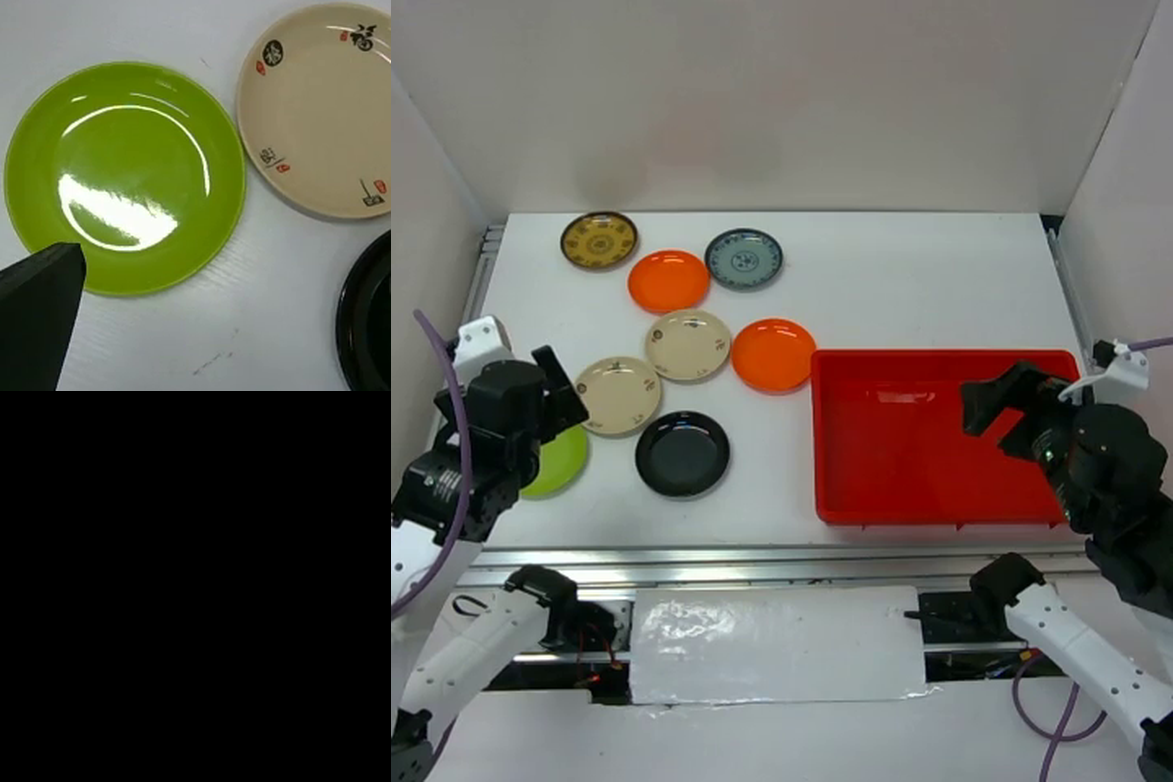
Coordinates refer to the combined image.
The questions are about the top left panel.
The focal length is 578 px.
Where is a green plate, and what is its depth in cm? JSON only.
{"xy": [126, 175], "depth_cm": 37.4}
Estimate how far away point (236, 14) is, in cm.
40.6
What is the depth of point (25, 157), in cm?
36.2
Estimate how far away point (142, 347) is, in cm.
36.3
